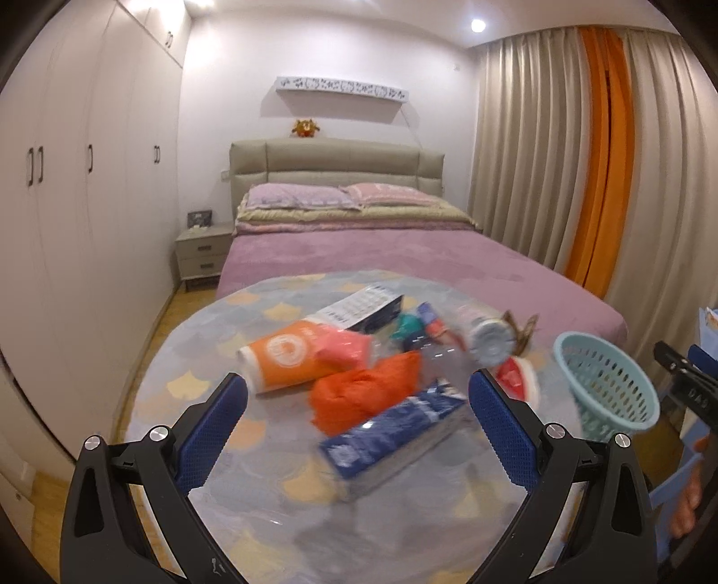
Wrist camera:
With the spot at 330,487 set to zero depth, the spot at 393,237 sits at 1.40 metres.
With the spot at 469,248 set to zero depth, the spot at 210,222 sits at 0.53 metres.
With the spot at 269,301 set to zero depth, the spot at 203,196 sits at 1.56 metres.
From the spot at 393,237 to the spot at 203,196 it is 1.68 metres.
